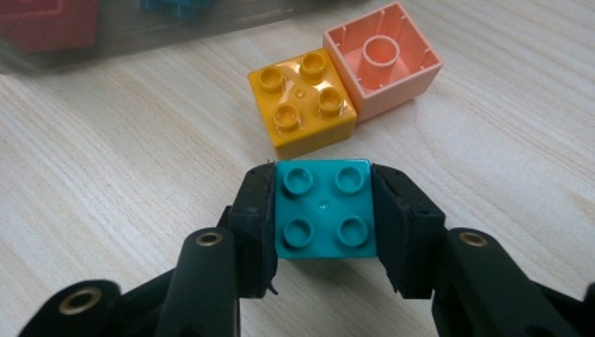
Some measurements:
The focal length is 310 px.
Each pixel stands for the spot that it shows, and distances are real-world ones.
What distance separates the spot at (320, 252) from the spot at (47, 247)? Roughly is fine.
approximately 110 mm
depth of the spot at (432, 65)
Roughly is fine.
approximately 108 mm
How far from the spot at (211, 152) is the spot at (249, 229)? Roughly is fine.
approximately 64 mm
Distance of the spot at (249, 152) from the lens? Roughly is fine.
approximately 125 mm
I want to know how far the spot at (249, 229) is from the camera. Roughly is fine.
approximately 71 mm
